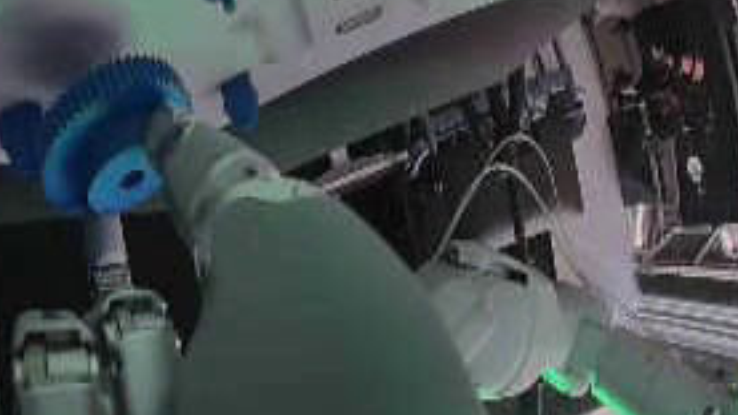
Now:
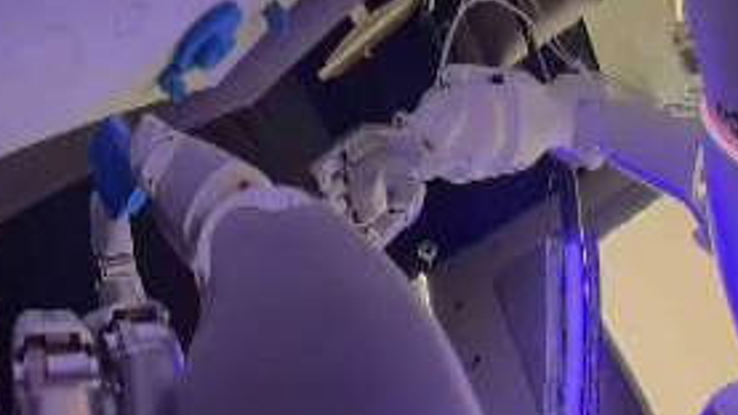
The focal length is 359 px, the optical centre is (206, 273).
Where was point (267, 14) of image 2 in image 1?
[227, 92]
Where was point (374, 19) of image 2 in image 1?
[351, 169]
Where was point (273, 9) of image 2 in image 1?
[239, 85]
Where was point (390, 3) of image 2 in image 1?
[370, 158]
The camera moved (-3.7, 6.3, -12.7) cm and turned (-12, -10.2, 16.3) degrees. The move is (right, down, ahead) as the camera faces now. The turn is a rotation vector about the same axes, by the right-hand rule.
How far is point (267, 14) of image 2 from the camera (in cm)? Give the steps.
In image 1: (227, 92)
Lens distortion: too large to triangulate
Estimated depth ≈ 29.7 cm
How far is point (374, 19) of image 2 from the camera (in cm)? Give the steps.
In image 1: (351, 169)
Lens distortion: too large to triangulate
Estimated depth ≈ 132.8 cm
